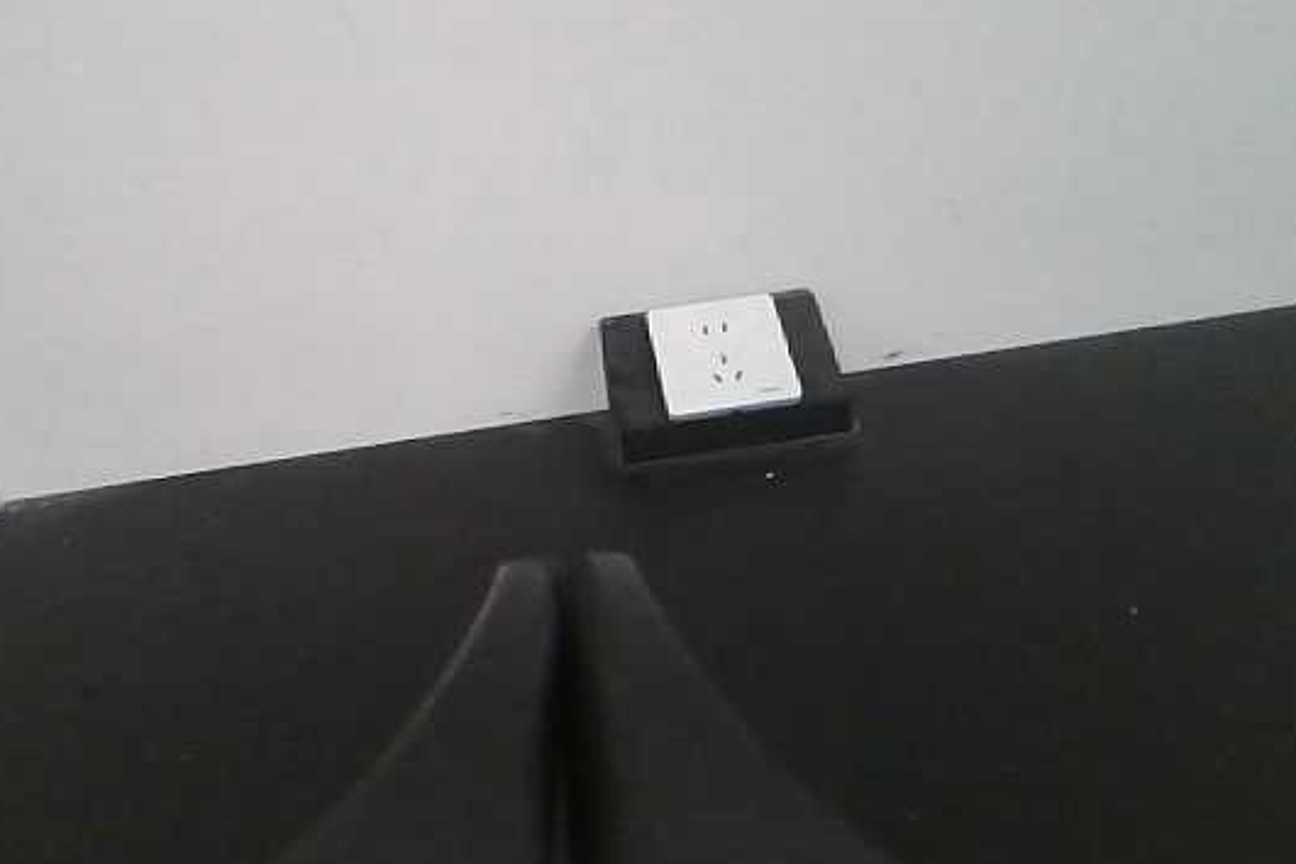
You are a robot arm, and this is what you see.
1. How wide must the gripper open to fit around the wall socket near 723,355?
Approximately 8.5 cm.
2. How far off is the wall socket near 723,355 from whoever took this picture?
76.9 cm or so.
